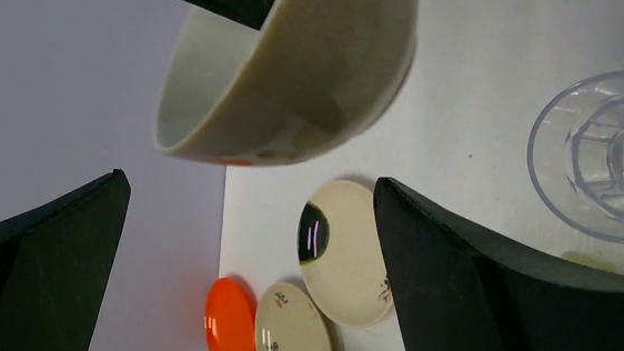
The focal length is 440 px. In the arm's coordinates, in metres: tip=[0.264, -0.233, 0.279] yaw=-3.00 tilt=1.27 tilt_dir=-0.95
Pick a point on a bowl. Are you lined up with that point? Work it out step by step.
Bowl: pixel (277, 94)
Where the gripper would land, going straight down: (582, 192)
Gap right in the image: about 0.041 m, after correcting for the viewing angle (in raw pixels, the point is left of the landing spot)
Gap up in the image: about 0.022 m
Image right, in the arm's axes = (cos(yaw), sin(yaw)) = (cos(-3.00), sin(-3.00)) = (-0.990, -0.141)
Image up, in the arm's axes = (-sin(yaw), cos(yaw)) = (0.141, -0.990)
Move = gap right * image right + gap up * image up = 0.041 * (-0.990, -0.141) + 0.022 * (0.141, -0.990) = (-0.037, -0.028) m
Goal = tip + move = (0.264, -0.233) + (-0.037, -0.028) = (0.227, -0.261) m
Distance to move = sqrt((-0.037)^2 + (-0.028)^2) = 0.046 m
Lined up (within 0.02 m)? 0.046 >= 0.02, so no
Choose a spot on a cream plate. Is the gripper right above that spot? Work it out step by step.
Cream plate: pixel (341, 261)
Where the gripper would land, going straight down: (582, 192)
Gap right in the image: about -0.238 m
Gap up in the image: about -0.078 m
Image right, in the arm's axes = (cos(yaw), sin(yaw)) = (cos(-3.00), sin(-3.00)) = (-0.990, -0.141)
Image up, in the arm's axes = (-sin(yaw), cos(yaw)) = (0.141, -0.990)
Move = gap right * image right + gap up * image up = -0.238 * (-0.990, -0.141) + (-0.078) * (0.141, -0.990) = (0.225, 0.111) m
Goal = tip + move = (0.264, -0.233) + (0.225, 0.111) = (0.489, -0.122) m
Distance to move = sqrt(0.225^2 + 0.111^2) = 0.251 m
Lined up (within 0.02 m)? 0.251 >= 0.02, so no
